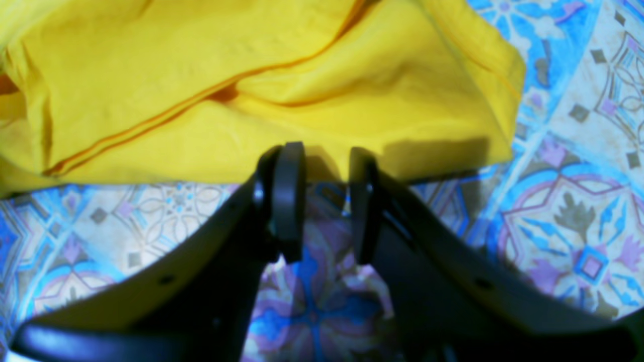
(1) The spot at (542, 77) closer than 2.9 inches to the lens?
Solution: no
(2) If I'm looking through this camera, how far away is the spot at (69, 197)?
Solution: The camera is 6.2 inches from the spot at (69, 197).
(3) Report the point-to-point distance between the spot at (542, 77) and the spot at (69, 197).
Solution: approx 10.3 inches
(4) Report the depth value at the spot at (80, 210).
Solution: Its depth is about 6.1 inches.
